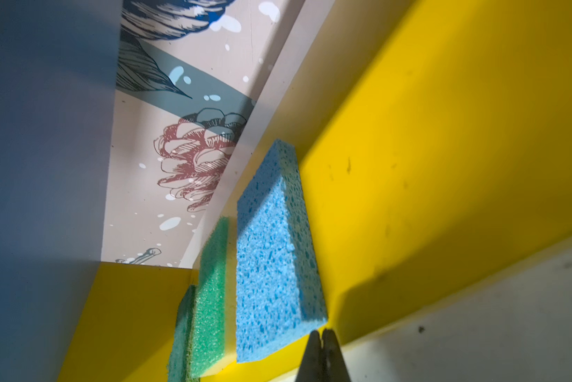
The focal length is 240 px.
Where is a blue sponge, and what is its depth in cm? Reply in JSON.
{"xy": [282, 311], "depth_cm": 11.0}
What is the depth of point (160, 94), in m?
0.36
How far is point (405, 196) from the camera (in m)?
0.09
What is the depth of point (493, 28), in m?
0.08
